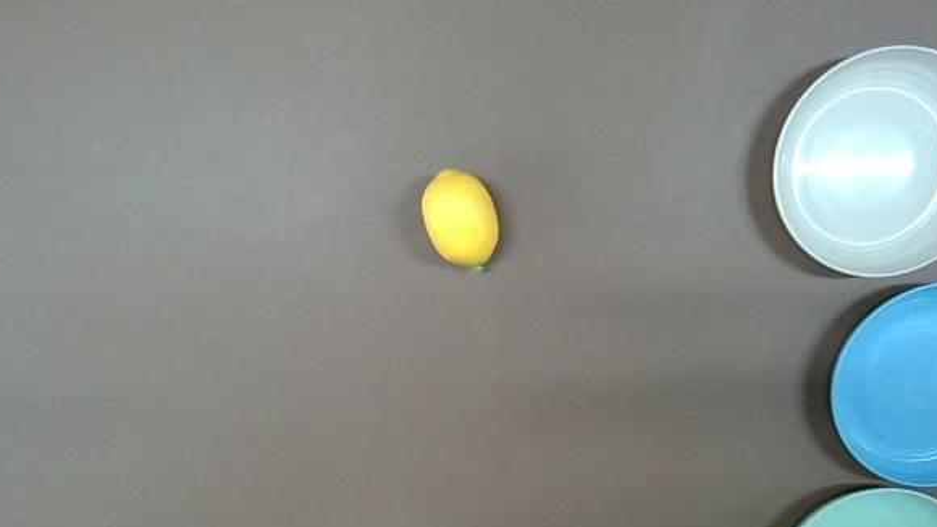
Hey, how wide's the yellow lemon? [cm] Round it. Say it as you would aloud.
Six centimetres.
Report the longest visible dimension of the yellow lemon. [cm] Round it. Say it as you would aloud.
Nine centimetres.
What's the z-distance of the beige plate at x=868, y=160 from the camera? [cm] Round it. Say it as you would aloud.
Fifty-six centimetres.
Between the beige plate at x=868, y=160 and the blue plate at x=908, y=383, what's the distance? [cm] Round it. Say it as you would aloud.
Twenty-two centimetres.
